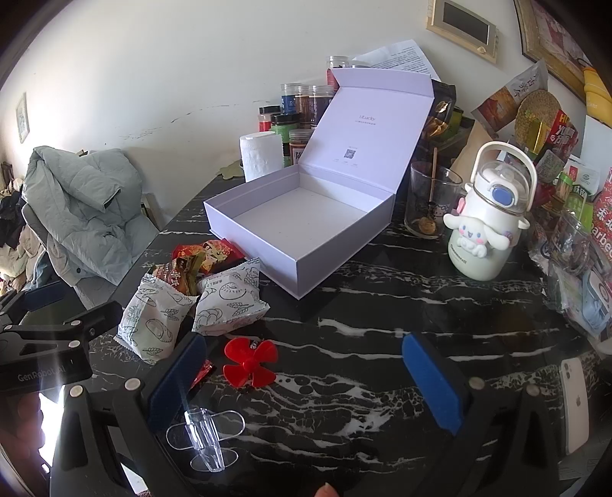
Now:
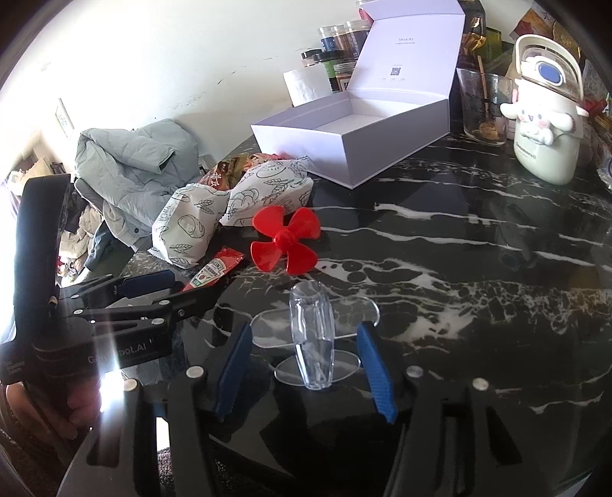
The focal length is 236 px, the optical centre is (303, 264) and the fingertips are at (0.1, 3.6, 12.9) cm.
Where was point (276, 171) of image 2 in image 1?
[237, 294]
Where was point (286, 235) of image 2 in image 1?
[252, 363]
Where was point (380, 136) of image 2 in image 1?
[328, 251]
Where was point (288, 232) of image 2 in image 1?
[254, 360]
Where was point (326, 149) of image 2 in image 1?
[278, 262]
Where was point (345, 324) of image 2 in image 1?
[300, 426]
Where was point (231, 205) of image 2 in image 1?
[198, 321]
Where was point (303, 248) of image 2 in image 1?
[265, 370]
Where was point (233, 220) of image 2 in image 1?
[199, 331]
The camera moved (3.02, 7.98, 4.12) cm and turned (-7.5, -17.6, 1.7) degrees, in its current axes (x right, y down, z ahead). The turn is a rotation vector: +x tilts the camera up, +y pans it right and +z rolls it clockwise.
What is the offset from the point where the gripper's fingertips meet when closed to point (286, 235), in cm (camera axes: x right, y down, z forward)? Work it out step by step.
Same point in image 1: (252, 363)
Lens distortion: too large to triangulate
Depth by eye: about 16.1 cm
Right of the camera = (x - centre x) * depth / focal length = (286 - 303) * 16.1 / 236 = -1.2 cm
Down from the camera = (y - centre y) * depth / focal length = (235 - 264) * 16.1 / 236 = -2.0 cm
From the fingertips = (right, down, depth) - fingertips = (-1.2, -2.0, 16.1) - (0.1, 3.6, 12.9) = (-1.3, -5.6, 3.2) cm
If I closed now, would that point be between the fingertips? no
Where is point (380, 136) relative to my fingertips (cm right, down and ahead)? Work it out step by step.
Same point in image 1: (328, 251)
Lens distortion: too large to triangulate
Depth by eye: about 20.5 cm
Right of the camera: about 7.8 cm
Down from the camera: about -13.1 cm
From the fingertips = (right, down, depth) - fingertips = (7.8, -13.1, 20.5) - (0.1, 3.6, 12.9) = (7.7, -16.7, 7.6) cm
If I closed now, would that point be between the fingertips? no
